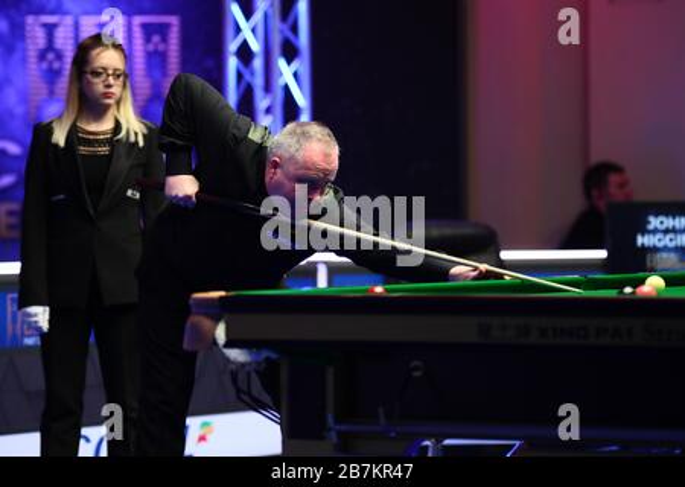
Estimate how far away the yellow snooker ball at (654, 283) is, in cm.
830.5
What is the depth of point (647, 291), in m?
7.504
